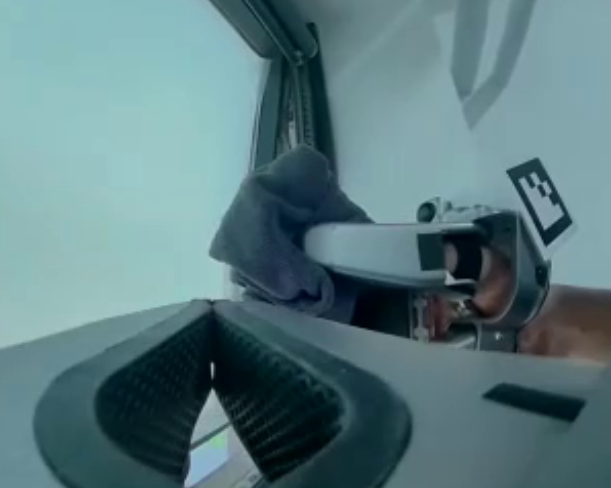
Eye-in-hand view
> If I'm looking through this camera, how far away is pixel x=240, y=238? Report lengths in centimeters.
16.2 centimeters.
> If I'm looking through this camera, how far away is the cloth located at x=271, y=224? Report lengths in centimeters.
16.4 centimeters.
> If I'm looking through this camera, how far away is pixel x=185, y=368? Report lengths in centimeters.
9.5 centimeters.
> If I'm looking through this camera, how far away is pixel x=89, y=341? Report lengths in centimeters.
7.3 centimeters.
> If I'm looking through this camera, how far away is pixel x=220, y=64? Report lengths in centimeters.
48.0 centimeters.
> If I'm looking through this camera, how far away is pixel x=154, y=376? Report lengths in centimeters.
8.0 centimeters.
